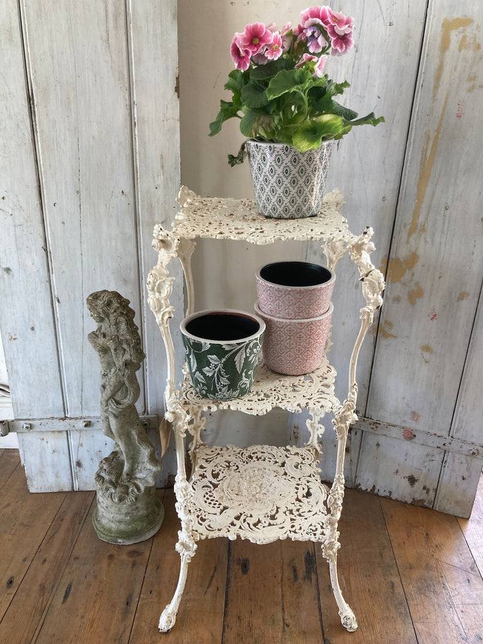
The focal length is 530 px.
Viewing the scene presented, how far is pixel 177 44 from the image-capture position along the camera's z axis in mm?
1218

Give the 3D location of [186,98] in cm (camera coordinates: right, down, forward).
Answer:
(-14, -57, 134)

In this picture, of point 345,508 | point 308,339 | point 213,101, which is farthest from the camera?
point 345,508

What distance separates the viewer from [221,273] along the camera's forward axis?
4.94ft

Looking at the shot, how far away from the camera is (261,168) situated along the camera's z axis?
1001 millimetres

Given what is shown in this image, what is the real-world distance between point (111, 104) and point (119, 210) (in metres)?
0.25

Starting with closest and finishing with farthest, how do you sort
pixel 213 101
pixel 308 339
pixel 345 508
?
pixel 308 339, pixel 213 101, pixel 345 508

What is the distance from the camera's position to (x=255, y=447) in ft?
4.85

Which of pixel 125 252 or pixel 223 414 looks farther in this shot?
pixel 223 414

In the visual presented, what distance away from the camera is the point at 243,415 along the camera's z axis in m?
1.67

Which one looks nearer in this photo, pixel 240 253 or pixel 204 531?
pixel 204 531

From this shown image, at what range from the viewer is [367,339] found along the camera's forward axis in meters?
1.45

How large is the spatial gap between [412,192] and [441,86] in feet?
0.79

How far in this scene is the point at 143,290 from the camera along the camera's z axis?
4.64 feet

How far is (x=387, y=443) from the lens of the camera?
1537 mm

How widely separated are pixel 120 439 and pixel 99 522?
27 centimetres

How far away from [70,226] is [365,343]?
84cm

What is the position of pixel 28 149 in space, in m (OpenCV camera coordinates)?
(-0.51, -0.41, 1.27)

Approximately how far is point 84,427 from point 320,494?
70cm

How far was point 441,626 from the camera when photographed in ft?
4.07

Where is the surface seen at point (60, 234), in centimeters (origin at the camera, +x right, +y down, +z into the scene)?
(-46, -22, 135)

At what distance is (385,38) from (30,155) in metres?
0.87
